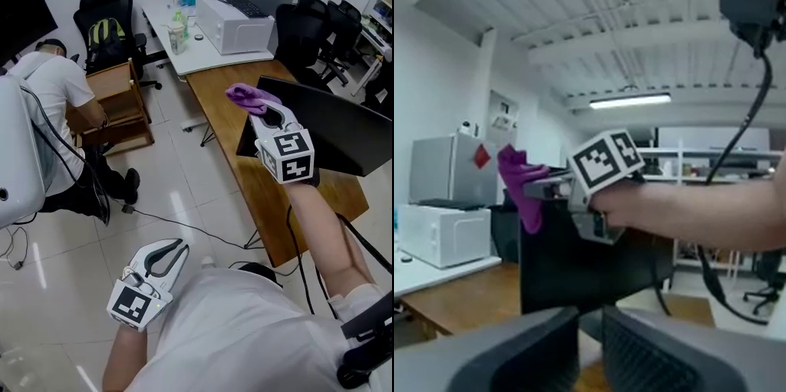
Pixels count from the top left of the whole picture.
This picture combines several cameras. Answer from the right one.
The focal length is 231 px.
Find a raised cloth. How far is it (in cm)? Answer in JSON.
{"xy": [519, 181], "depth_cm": 38.5}
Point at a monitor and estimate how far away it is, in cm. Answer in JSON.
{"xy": [565, 266], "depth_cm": 49.2}
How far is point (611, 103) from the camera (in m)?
3.03
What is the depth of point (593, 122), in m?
4.13
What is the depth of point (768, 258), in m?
1.63
